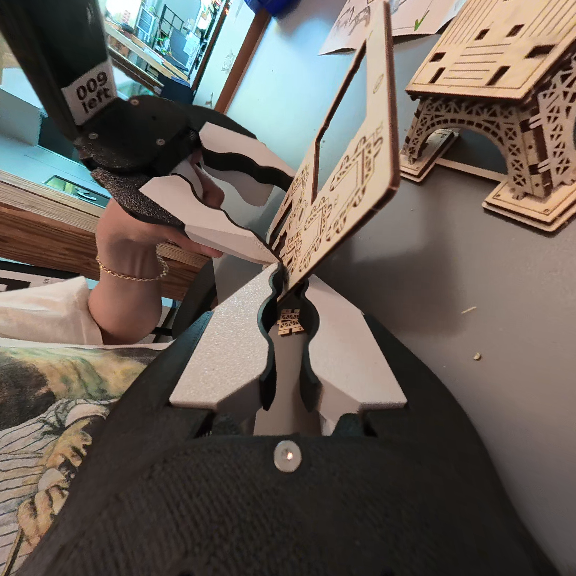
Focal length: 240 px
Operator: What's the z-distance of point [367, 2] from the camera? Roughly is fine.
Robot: 22 centimetres
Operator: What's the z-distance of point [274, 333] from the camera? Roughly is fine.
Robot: 18 centimetres
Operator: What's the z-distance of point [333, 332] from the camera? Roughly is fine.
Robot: 9 centimetres
